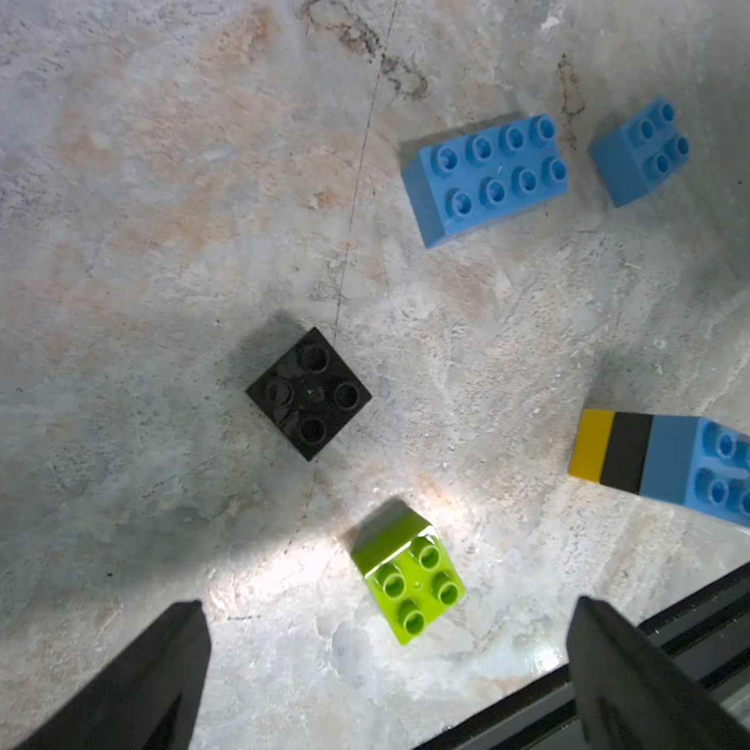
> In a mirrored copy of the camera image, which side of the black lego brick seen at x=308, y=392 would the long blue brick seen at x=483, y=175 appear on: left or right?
left
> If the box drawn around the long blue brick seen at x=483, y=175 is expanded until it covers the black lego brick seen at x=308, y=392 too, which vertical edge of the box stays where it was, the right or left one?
right
